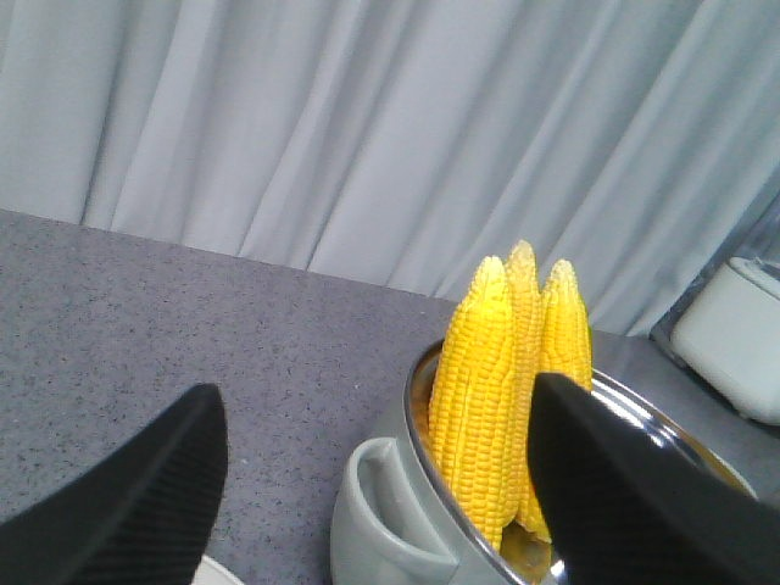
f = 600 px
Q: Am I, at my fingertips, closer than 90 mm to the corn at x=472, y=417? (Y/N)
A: N
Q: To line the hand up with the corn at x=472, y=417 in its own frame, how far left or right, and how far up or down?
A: right by 55 mm, down by 123 mm
